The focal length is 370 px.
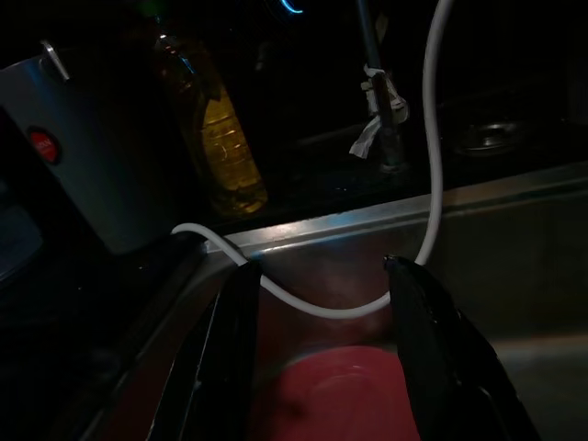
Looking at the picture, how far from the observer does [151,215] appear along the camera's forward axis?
1.513 feet

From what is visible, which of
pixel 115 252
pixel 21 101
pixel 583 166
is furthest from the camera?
pixel 115 252

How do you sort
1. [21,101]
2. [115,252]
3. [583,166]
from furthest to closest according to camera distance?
[115,252] > [21,101] > [583,166]

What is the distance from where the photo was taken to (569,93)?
37.0 centimetres

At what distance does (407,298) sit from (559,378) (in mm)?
396

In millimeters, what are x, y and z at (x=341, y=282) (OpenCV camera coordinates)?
(56, 82, 430)

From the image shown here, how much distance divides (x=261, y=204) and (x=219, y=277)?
0.105 meters

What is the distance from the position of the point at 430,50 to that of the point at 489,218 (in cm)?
17.1

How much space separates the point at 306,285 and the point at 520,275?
0.228 meters

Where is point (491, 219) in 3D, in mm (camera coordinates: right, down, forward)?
(196, 7, 363)

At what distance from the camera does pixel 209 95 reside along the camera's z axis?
422 mm

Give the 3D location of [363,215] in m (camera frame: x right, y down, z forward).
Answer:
(0.076, 0.003, 0.403)

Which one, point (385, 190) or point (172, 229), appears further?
point (172, 229)

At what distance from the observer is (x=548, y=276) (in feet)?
1.227

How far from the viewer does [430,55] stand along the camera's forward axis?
0.309m

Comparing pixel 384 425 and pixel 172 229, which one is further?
pixel 172 229

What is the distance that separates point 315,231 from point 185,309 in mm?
165

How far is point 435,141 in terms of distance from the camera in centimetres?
35.3

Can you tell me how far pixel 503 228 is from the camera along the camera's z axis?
364 mm

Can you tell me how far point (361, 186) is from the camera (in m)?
0.428

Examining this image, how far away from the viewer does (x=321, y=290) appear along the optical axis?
1.437ft
